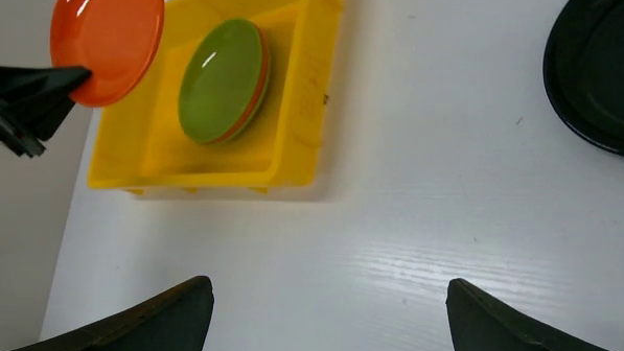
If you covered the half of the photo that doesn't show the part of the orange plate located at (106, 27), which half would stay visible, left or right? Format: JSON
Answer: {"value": "left"}
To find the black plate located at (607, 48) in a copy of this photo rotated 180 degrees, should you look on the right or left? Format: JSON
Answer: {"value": "left"}
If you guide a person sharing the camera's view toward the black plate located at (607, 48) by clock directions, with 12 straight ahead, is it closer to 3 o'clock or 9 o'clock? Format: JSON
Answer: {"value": "3 o'clock"}
